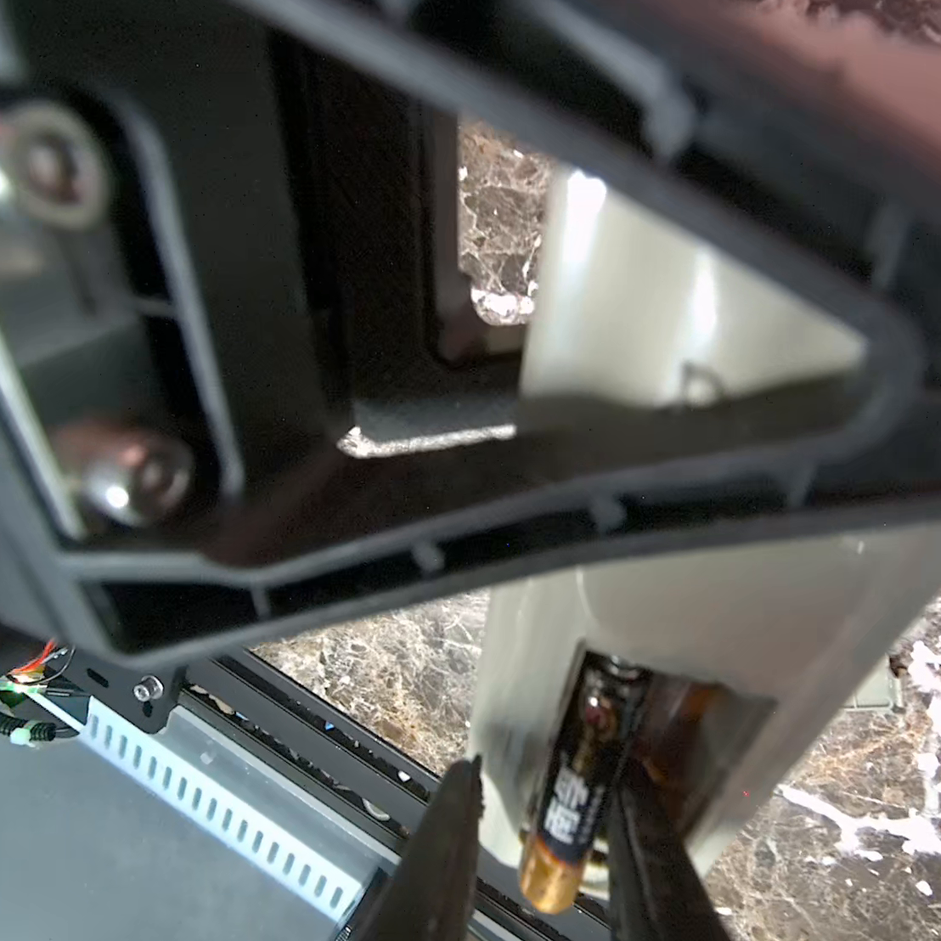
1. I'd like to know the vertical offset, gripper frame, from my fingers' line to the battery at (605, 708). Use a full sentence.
Aligning the fingers with the battery, as seen in the wrist camera, takes a vertical move of 27 mm up.
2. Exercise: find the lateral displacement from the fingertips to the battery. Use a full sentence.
The TCP must translate sideways to align with the battery, by 10 mm to the right.
